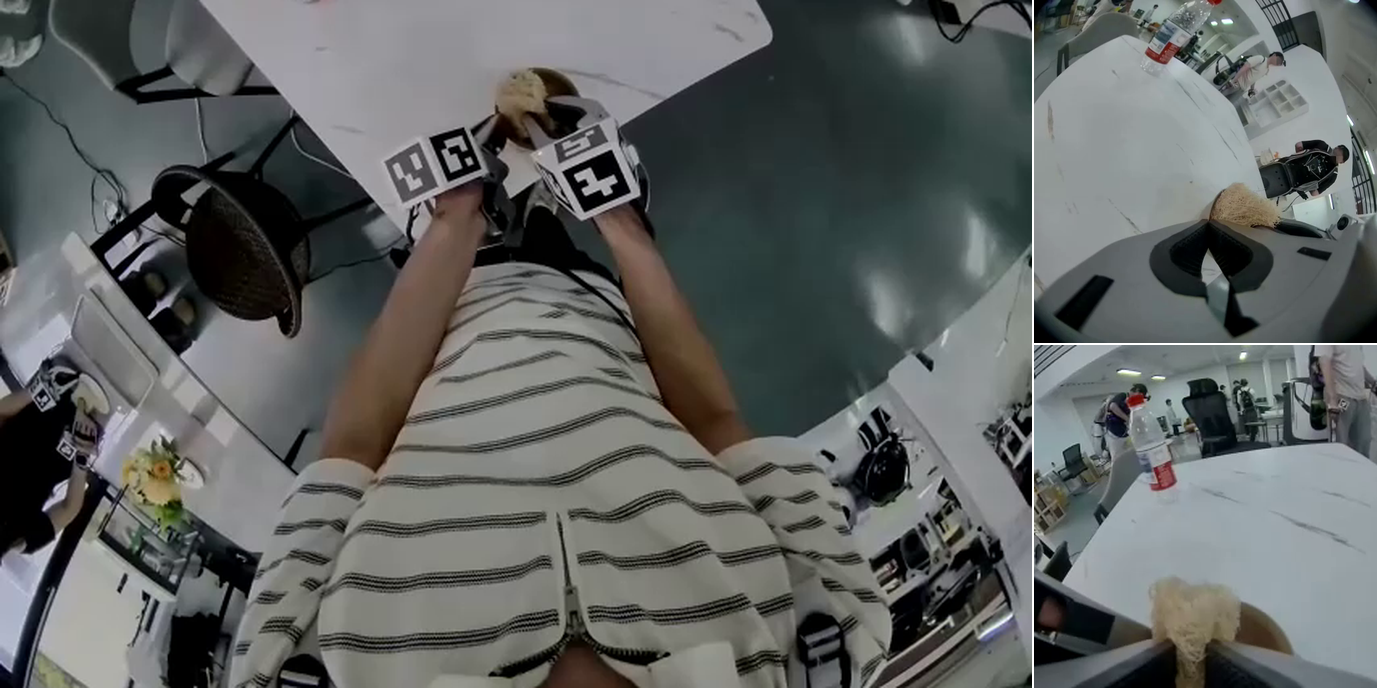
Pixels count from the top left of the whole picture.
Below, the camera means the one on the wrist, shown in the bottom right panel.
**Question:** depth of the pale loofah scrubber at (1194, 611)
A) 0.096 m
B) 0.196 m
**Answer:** A)

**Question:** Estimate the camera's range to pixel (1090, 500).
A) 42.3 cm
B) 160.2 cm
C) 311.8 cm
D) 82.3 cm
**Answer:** C)

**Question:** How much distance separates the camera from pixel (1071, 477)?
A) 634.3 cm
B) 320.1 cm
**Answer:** B)

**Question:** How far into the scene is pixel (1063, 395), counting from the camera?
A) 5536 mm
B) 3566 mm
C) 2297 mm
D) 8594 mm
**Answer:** B)

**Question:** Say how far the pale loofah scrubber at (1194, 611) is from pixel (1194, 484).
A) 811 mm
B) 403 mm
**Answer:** B)

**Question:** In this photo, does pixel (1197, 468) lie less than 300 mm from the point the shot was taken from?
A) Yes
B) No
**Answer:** B)

